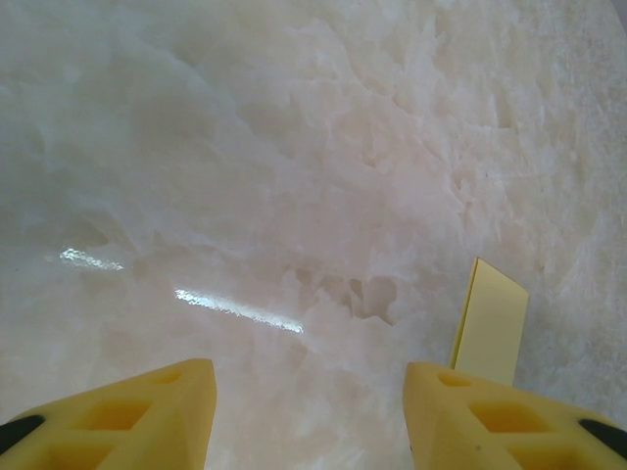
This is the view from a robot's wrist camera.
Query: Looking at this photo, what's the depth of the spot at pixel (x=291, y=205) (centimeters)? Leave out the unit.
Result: 18.6
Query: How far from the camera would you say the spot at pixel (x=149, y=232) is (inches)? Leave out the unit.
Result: 5.8
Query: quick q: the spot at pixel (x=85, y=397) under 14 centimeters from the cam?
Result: yes
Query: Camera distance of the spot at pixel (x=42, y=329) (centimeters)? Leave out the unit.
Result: 12.8
